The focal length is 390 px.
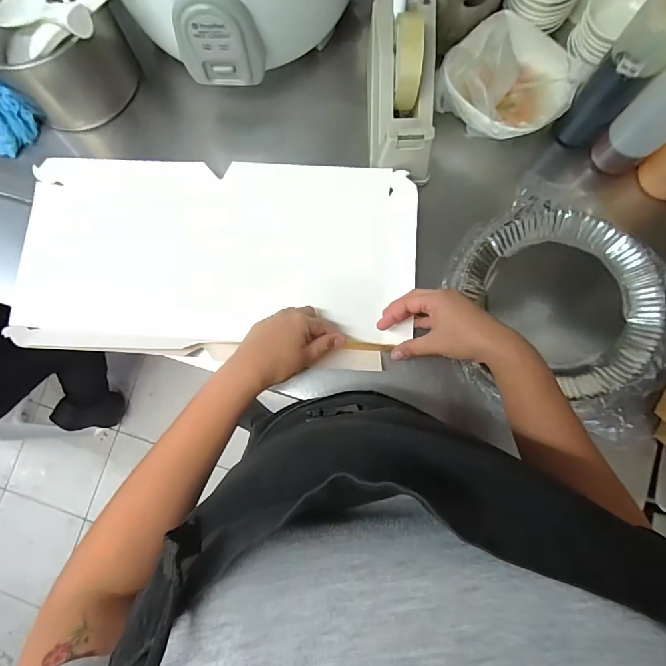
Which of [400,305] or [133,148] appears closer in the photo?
[400,305]

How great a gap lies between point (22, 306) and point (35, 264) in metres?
0.061

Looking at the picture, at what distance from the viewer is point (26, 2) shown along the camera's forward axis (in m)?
0.498

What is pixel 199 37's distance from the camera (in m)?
0.453

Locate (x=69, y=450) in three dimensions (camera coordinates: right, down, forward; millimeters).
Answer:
(-1006, 448, 1392)

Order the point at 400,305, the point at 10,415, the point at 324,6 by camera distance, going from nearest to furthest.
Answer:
1. the point at 400,305
2. the point at 324,6
3. the point at 10,415

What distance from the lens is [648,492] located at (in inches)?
18.69

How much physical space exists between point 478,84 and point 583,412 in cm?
41.0

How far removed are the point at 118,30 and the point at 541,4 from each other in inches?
22.16

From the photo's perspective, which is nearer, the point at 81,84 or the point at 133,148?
the point at 81,84

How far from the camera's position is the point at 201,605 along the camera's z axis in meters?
0.157

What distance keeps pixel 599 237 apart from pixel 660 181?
12.4cm

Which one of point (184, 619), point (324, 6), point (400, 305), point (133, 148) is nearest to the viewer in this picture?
point (184, 619)

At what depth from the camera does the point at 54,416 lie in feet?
3.529

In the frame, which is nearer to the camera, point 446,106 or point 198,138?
point 446,106

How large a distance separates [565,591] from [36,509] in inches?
67.54

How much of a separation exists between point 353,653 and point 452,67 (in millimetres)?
594

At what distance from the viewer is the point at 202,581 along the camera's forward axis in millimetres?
168

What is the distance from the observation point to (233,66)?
49.5 cm

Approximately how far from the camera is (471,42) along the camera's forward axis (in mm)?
517

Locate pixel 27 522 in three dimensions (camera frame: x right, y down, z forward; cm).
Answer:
(-109.0, 67.7, 128.2)

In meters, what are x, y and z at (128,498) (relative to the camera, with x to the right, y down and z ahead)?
(-0.176, 0.143, 0.315)

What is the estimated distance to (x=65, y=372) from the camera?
0.967 meters
